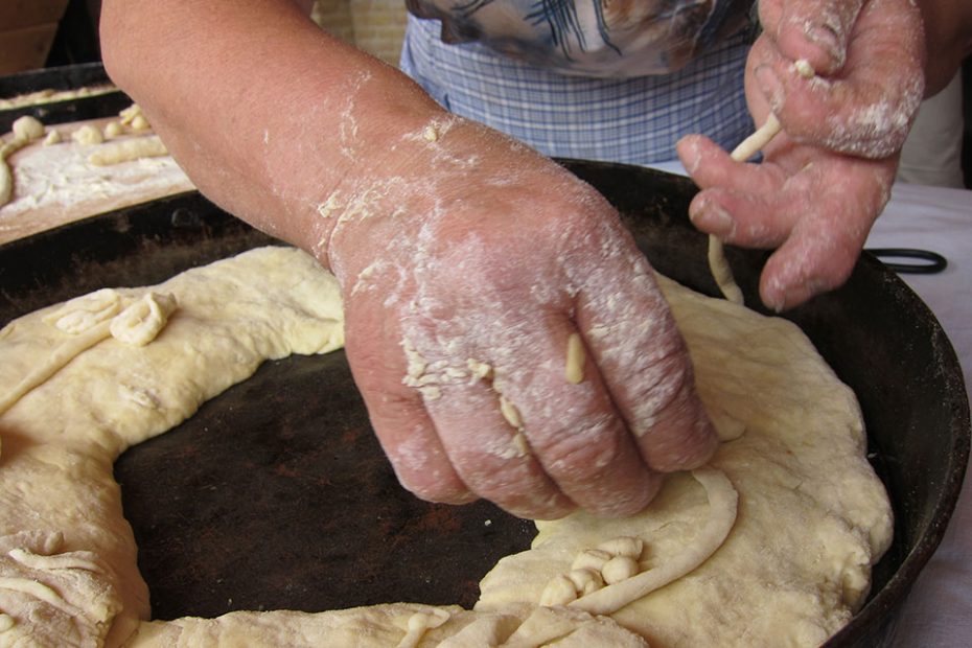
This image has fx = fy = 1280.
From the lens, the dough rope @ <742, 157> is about 0.558 m away.
